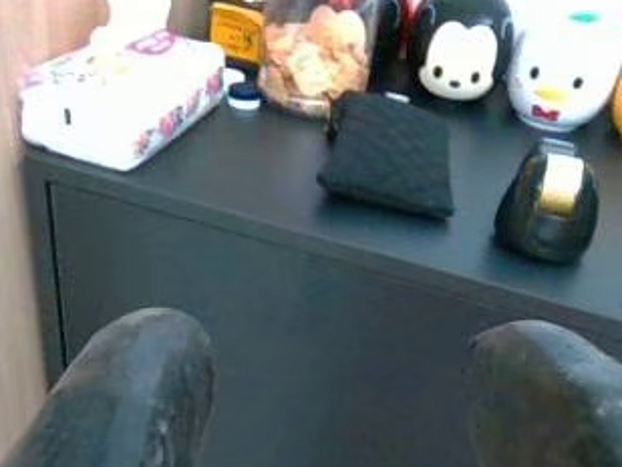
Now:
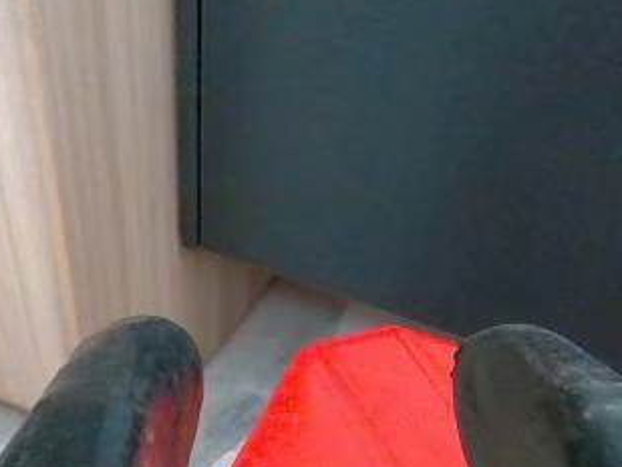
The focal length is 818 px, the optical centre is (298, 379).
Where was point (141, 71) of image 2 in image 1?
[4, 341]
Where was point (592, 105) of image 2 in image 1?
[410, 384]
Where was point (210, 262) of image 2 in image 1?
hidden
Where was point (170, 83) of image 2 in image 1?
[35, 339]
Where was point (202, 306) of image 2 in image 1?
out of view
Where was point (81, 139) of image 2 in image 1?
out of view
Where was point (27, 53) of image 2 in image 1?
out of view
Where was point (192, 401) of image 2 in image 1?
on the gripper
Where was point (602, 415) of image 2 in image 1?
on the gripper
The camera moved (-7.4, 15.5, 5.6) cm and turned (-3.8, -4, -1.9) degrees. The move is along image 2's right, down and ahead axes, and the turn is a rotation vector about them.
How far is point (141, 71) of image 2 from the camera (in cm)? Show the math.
Same point in image 1: (4, 341)
Lens distortion: small
With the camera's turn undone = (4, 341) rotated by (3.8, 4, 1.9) degrees = (68, 279)
Parallax in y = 279 − 71 = 208 px
Pixels from centre = 279 − 379 = -100 px
Depth = (focal length × move down − pixels from centre × move ahead) ÷ parallax = (818 × 15.5 − (-100) × 5.6) ÷ 208 = (12679 − (-560)) ÷ 208 = 13239 ÷ 208 = 63.6 cm
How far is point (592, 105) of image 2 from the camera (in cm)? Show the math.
Same point in image 1: (410, 384)
Lens distortion: small
With the camera's turn undone = (410, 384) rotated by (3.8, 4, 1.9) degrees = (470, 334)
Parallax in y = 334 − 105 = 229 px
Pixels from centre = 334 − 379 = -45 px
Depth = (focal length × move down − pixels from centre × move ahead) ÷ parallax = (818 × 15.5 − (-45) × 5.6) ÷ 229 = (12679 − (-252)) ÷ 229 = 12931 ÷ 229 = 56.5 cm
